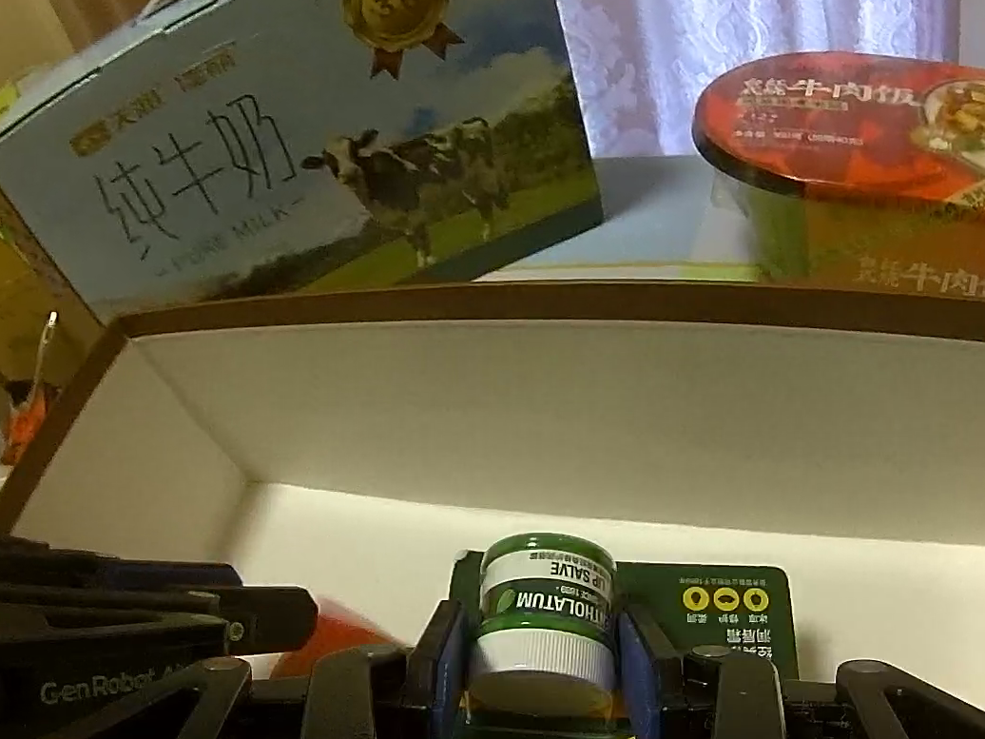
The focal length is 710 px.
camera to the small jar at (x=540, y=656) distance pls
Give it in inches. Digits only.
4.6
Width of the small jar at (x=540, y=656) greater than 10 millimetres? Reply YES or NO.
YES
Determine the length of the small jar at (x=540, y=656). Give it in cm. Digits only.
3.4
